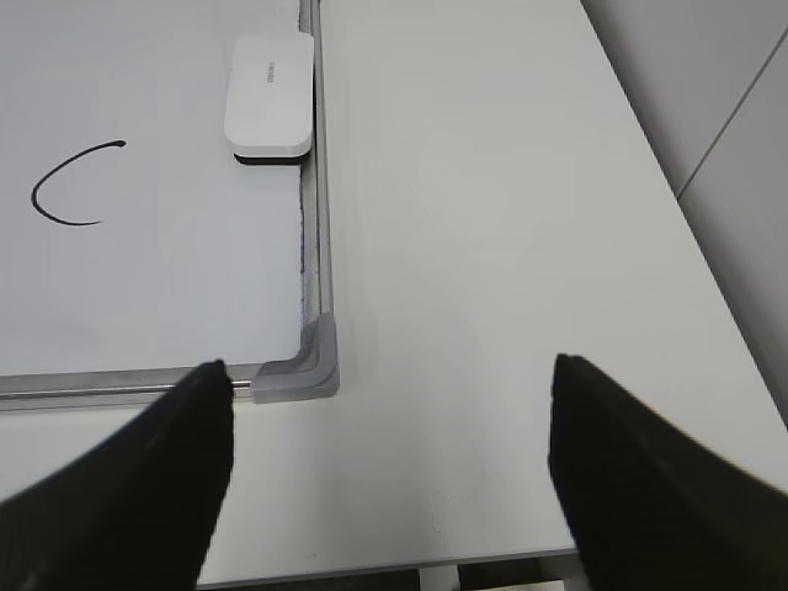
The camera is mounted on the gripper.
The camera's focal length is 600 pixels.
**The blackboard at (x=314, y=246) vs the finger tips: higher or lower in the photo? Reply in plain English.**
The blackboard at (x=314, y=246) is higher in the photo.

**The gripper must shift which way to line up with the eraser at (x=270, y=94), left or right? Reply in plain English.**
Relative to the gripper, the eraser at (x=270, y=94) is on the left.

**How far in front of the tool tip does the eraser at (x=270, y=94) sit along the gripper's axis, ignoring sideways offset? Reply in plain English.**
Counting only the direction the gripper points, the eraser at (x=270, y=94) is ahead of the jaw tips by 368 mm.

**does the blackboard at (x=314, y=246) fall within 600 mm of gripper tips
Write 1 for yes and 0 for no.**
1

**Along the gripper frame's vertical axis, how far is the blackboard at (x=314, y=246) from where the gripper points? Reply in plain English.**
The up/down offset of the blackboard at (x=314, y=246) from the tool axis, in gripper coordinates, is 77 mm down.

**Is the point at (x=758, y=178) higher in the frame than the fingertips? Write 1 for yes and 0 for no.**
1.

